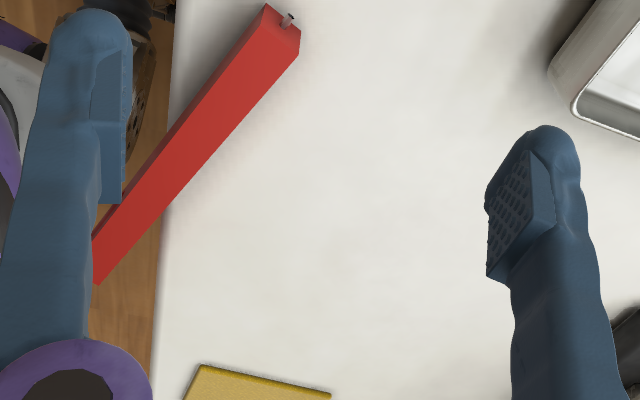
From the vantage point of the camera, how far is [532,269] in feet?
0.35

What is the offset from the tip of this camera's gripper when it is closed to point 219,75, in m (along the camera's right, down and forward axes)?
(-0.074, -0.066, 0.217)

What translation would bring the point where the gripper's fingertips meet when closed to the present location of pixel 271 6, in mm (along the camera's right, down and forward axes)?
(-37, -115, 218)

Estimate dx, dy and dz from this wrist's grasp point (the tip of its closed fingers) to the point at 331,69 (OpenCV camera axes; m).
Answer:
(0.007, -0.079, 0.250)

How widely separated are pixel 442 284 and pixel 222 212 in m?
0.26

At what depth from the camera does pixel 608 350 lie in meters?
0.08

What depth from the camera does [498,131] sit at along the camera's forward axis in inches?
16.49

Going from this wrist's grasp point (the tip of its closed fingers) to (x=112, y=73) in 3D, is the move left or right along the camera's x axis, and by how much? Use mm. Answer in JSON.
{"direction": "left", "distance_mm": 46}

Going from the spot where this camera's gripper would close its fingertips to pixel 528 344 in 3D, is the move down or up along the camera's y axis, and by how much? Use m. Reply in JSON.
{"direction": "down", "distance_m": 0.050}

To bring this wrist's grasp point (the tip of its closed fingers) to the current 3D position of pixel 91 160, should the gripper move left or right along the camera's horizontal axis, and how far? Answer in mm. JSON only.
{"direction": "left", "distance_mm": 43}

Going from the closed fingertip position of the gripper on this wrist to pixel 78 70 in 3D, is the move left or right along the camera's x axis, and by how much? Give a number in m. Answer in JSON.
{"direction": "left", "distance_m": 0.052}

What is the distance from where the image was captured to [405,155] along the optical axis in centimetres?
43.8

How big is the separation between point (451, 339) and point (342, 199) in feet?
0.91

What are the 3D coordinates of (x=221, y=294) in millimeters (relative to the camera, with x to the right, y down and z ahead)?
(-115, 110, 576)

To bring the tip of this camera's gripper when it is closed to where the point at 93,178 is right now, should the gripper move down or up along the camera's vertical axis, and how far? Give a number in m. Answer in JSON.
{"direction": "down", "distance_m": 0.019}

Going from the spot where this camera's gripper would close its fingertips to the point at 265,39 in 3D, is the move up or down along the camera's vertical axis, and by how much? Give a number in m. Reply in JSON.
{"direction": "up", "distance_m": 0.084}

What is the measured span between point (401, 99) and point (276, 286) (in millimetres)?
270

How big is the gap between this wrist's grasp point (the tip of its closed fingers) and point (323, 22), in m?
0.25

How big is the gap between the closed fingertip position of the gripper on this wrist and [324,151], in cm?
30.3

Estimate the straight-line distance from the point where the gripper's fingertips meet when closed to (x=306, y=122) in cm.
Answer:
28.6
